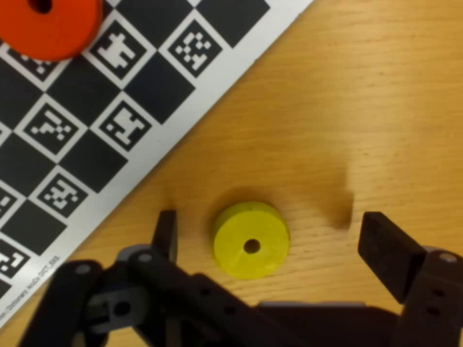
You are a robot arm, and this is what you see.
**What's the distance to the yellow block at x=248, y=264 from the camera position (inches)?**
6.4 in

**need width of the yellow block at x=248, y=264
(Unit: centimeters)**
3.5 cm

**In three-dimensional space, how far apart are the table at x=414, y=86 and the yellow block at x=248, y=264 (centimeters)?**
10.6 cm

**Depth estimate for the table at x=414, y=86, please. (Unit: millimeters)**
151 mm

